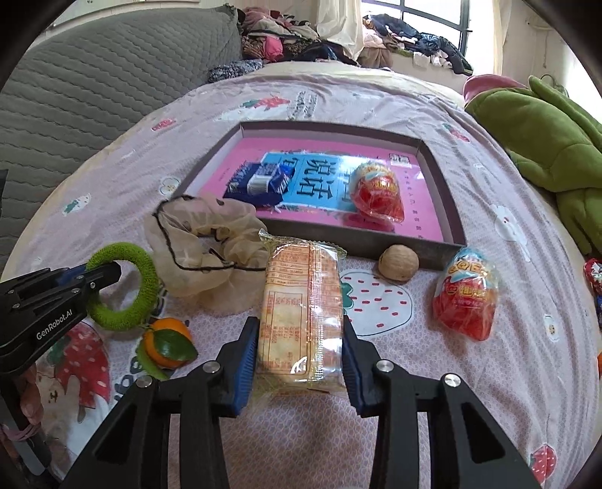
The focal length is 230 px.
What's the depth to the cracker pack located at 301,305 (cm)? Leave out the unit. 10.5
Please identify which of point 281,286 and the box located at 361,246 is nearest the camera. point 281,286
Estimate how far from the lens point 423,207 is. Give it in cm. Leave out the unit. 23.1
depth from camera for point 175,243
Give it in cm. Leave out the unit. 13.9
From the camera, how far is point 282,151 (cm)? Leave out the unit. 30.6
